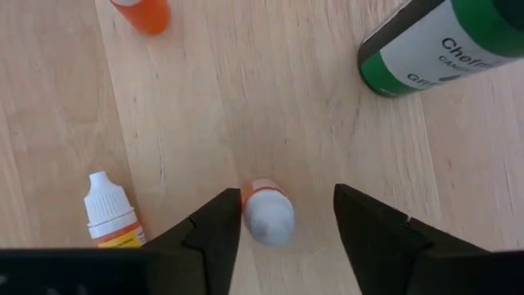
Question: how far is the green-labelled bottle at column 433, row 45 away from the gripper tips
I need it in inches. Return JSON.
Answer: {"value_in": 2.8}

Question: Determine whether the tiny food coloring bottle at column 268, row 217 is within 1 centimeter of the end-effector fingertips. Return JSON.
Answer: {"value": false}

